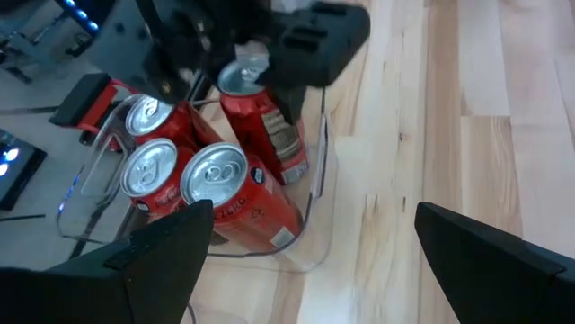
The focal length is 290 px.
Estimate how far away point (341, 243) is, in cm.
28.3
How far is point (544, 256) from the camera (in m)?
0.065
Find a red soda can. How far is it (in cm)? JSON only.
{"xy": [270, 138], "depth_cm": 25.1}
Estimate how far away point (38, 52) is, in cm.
280.7
